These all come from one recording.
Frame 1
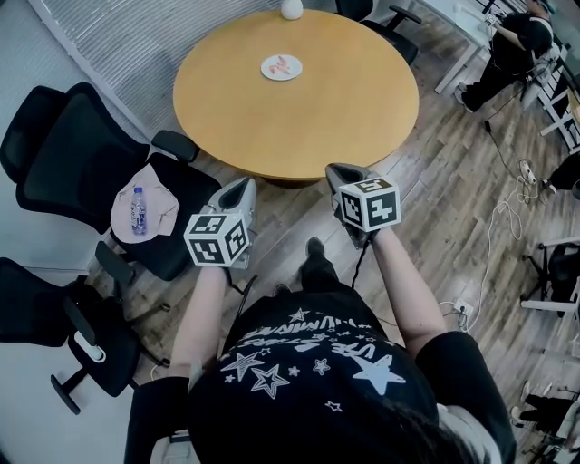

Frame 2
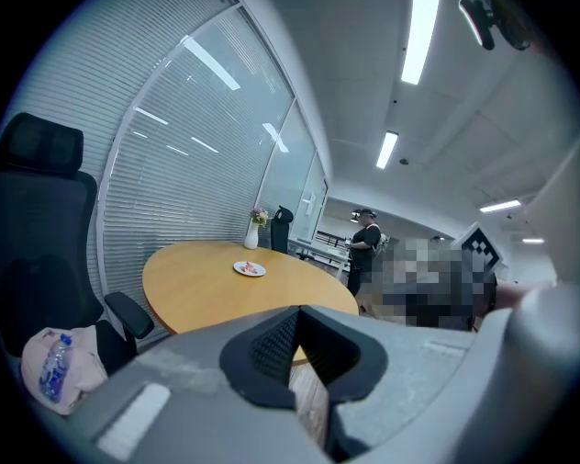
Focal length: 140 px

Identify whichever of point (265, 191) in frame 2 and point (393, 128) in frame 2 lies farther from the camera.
point (393, 128) in frame 2
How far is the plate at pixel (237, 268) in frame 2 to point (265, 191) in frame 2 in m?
0.94
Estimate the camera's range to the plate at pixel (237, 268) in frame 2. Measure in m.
0.57
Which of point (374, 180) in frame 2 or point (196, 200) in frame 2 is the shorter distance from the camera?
point (196, 200) in frame 2
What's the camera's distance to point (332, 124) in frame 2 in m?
2.30
